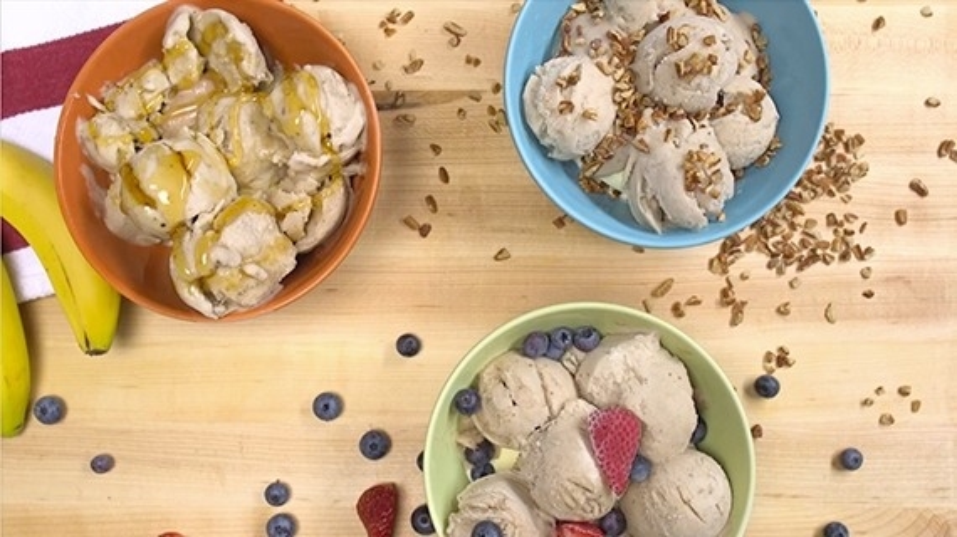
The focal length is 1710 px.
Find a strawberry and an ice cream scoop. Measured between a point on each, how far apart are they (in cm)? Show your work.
Strawberry: at (615, 443), depth ≈ 74.9 cm
Ice cream scoop: at (167, 188), depth ≈ 76.9 cm
Gap in the image plane ≈ 22.9 cm
Depth gap = 76.9 - 74.9 = 2.0 cm
Straight-line distance = √(gap in the image plane² + depth gap²) = √(22.9² + 2.0²) = 23.0 cm
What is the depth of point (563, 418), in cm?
76.9
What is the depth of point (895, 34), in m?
0.84
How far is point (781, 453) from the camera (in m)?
0.82
